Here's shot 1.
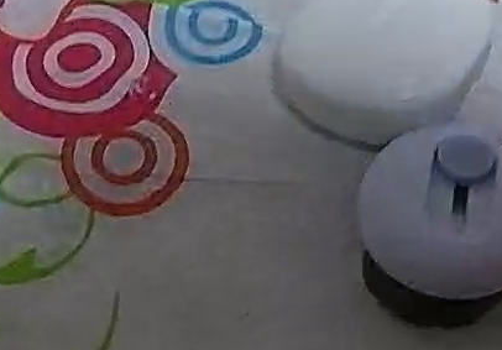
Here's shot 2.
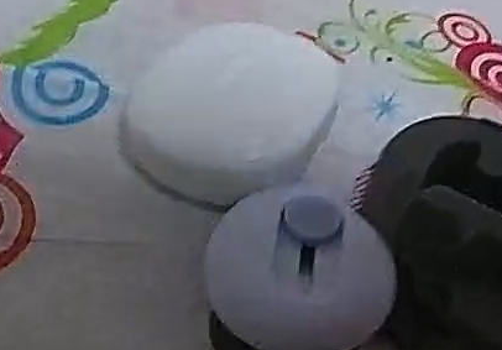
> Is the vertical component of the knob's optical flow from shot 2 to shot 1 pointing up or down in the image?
Up
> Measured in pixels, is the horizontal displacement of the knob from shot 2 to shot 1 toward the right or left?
Right
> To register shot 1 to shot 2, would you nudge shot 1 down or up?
Down
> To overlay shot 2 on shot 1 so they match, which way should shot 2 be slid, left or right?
Right
